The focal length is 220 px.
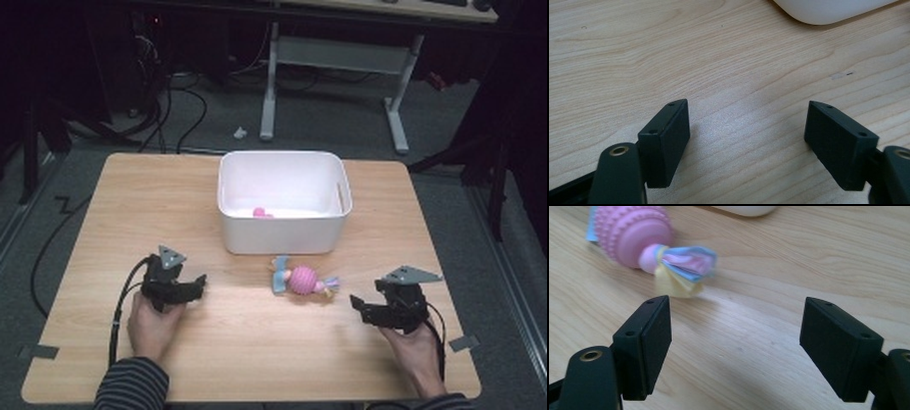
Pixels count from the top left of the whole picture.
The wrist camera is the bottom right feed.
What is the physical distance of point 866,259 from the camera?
0.192 m

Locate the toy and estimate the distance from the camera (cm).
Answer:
(640, 230), 14.5 cm

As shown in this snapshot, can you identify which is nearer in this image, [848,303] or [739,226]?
[848,303]

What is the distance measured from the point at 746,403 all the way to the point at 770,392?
0.64 inches

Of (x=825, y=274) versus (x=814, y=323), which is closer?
(x=814, y=323)

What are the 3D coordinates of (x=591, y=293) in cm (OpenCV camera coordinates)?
(-11.3, -1.2, 17.6)

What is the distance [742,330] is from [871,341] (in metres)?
0.098

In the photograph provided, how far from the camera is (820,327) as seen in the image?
0.090 meters

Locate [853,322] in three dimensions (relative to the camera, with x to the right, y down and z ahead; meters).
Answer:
(0.043, 0.005, 0.080)

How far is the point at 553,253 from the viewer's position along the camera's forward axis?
0.642ft

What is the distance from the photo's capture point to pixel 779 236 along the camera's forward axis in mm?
203

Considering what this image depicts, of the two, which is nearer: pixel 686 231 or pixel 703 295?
pixel 703 295

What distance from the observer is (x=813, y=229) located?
20.8 cm

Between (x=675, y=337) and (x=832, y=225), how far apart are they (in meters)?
0.176

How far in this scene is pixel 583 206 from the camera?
22.6 centimetres

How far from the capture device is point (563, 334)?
0.159 meters

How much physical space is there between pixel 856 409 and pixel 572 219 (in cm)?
29.3

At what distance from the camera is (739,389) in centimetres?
14.3
